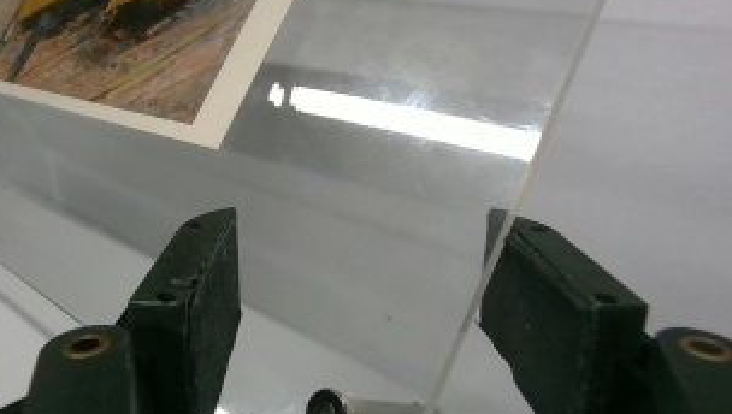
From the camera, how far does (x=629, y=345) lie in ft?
0.246

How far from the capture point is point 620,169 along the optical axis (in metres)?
0.187

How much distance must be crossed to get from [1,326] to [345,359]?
15.3cm

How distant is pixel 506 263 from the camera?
9.6cm

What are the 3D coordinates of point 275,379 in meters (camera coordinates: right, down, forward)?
(-0.029, 0.055, 0.166)

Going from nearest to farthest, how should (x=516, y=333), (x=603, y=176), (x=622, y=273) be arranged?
(x=516, y=333)
(x=622, y=273)
(x=603, y=176)

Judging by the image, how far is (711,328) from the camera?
0.149 metres

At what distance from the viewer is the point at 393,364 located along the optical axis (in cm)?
16.1

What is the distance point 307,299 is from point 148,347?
0.368 feet

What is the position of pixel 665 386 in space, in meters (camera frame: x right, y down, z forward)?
(0.037, 0.023, 0.068)

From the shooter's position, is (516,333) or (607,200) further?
(607,200)

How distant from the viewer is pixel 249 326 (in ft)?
0.592

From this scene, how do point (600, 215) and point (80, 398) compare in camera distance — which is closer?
point (80, 398)

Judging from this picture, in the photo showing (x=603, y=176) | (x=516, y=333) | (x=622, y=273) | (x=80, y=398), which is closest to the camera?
(x=80, y=398)

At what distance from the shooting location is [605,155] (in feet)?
0.629

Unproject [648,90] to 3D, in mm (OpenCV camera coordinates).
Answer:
(105, -44, 205)

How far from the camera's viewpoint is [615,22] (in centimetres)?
23.3

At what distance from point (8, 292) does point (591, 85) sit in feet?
0.856

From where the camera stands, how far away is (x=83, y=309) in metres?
0.203

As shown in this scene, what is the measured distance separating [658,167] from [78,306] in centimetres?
22.3

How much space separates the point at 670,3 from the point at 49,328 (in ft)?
0.954

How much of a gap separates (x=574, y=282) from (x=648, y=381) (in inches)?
0.62

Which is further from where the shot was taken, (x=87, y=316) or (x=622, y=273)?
(x=87, y=316)
